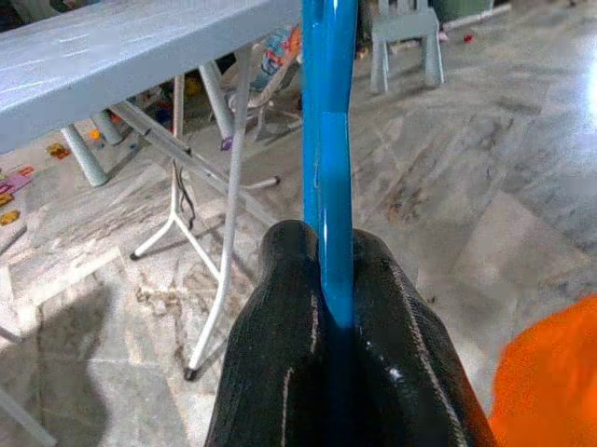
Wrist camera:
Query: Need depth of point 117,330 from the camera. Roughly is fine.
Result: 1071mm
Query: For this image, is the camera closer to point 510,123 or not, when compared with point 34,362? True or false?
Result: false
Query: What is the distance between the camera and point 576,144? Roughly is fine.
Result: 1223mm
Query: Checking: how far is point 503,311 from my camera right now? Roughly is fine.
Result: 870mm
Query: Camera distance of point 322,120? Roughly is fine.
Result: 71mm
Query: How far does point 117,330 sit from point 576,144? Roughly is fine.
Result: 1536mm
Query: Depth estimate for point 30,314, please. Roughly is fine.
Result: 1191mm
